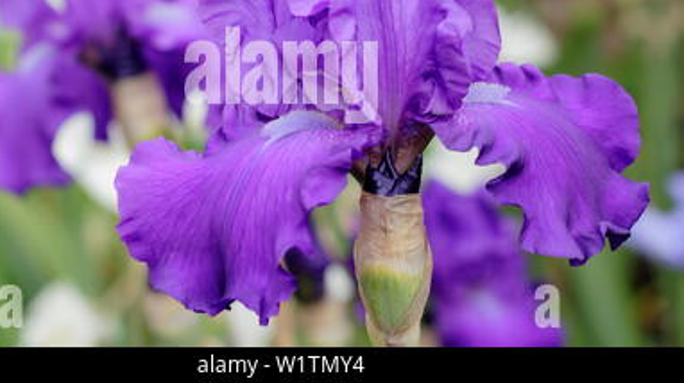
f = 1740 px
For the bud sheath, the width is 18 mm.
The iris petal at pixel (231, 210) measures 60 mm across.
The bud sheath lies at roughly 419 mm from the camera.
